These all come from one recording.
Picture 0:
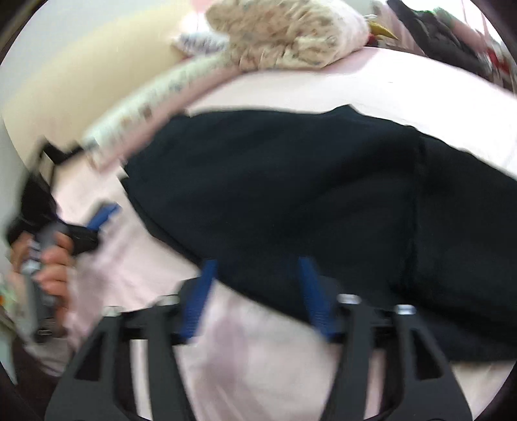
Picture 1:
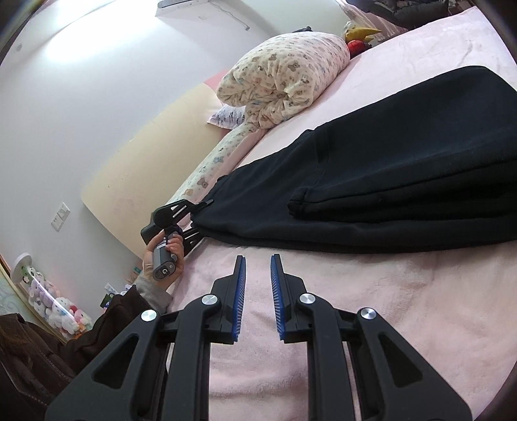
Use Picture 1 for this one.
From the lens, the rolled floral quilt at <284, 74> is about 60.6 centimeters away.
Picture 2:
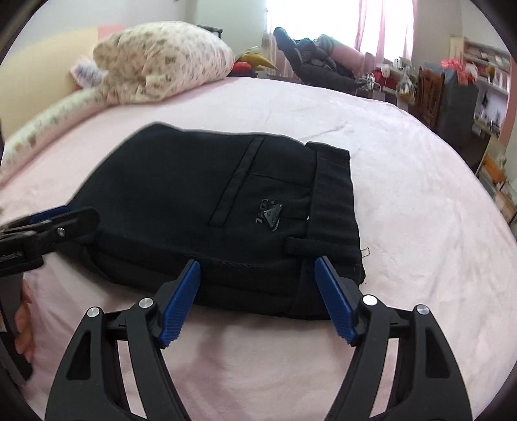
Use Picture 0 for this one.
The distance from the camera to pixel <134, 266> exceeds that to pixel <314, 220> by 3.0 centimeters.
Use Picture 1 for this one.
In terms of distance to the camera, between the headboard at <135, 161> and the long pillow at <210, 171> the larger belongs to the headboard.
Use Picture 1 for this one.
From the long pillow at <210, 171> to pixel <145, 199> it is 53.1 centimeters.
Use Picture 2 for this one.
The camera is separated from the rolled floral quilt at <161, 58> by 48.0 centimeters.
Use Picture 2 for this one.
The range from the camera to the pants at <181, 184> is 17.6 centimeters.
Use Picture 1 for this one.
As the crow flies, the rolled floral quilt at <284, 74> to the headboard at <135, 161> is 95.9 centimeters.
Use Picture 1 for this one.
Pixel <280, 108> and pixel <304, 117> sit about 19.5 centimeters from each other.
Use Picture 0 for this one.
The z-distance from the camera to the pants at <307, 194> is 18.1 centimeters.
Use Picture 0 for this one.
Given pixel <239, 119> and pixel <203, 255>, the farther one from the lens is pixel <239, 119>.
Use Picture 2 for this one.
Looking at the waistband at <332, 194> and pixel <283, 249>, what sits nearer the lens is pixel <283, 249>.
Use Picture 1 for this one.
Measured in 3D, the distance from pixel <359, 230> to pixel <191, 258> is 37.5 centimeters.
